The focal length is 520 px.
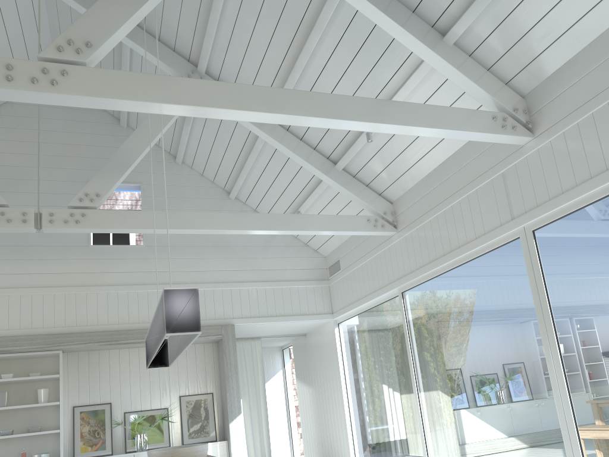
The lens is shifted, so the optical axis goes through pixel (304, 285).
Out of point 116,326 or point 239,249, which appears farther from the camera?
point 239,249

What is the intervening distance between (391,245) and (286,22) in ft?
9.50

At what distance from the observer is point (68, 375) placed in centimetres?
728

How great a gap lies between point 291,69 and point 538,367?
150 inches

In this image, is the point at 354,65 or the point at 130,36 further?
the point at 130,36

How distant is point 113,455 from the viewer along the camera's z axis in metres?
7.00

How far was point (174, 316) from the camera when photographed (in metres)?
3.03

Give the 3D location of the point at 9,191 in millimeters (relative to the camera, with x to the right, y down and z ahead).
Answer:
(-4095, -1316, 7286)

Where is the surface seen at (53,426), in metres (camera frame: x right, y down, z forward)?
(-3.44, 1.93, 7.19)

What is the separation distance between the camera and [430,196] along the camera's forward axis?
19.1 ft

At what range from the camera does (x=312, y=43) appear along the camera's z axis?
196 inches

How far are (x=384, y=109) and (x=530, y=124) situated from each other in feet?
4.58

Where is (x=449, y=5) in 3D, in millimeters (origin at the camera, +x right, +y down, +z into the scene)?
(1167, -2258, 4224)

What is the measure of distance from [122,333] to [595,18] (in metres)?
6.31

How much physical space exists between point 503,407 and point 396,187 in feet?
9.27

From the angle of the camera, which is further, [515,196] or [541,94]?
[515,196]

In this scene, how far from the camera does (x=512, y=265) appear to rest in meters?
4.72

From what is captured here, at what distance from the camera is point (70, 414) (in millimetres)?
7164

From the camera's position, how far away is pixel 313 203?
749 cm

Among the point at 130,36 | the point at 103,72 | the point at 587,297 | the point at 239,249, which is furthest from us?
the point at 239,249

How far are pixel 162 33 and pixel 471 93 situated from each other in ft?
11.9

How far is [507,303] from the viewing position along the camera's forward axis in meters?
4.80

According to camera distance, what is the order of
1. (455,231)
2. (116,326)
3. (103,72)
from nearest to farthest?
(103,72) → (455,231) → (116,326)
